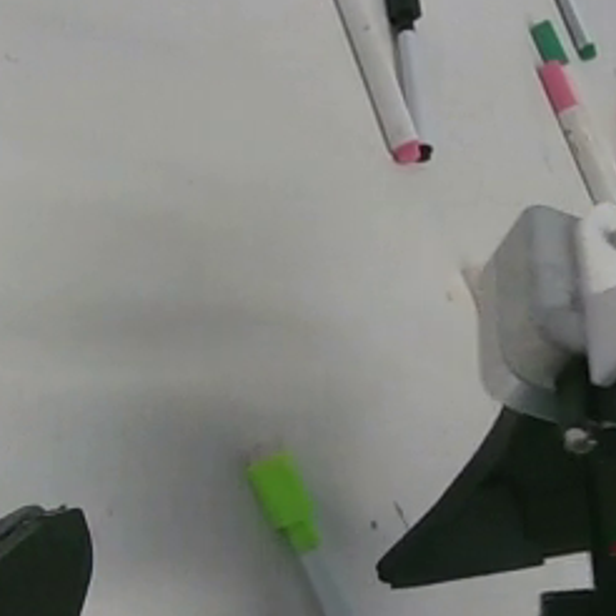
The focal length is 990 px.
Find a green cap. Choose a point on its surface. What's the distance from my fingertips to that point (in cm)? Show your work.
Where the fingertips would meet: at (364, 529), depth ≈ 14.9 cm
Green cap: at (276, 477), depth ≈ 33.7 cm
Ahead = object depth - fingertip depth = 33.7 - 14.9 = 18.8 cm
Right of the fingertips ≈ -3.0 cm
Down from the fingertips ≈ 0.5 cm
Straight-line distance = sqrt(ahead^2 + right^2 + down^2) = sqrt(18.8^2 + (-3.0)^2 + 0.5^2) = 19.0 cm
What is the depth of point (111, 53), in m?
0.36
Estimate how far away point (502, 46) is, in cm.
56.5
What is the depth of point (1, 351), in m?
0.29
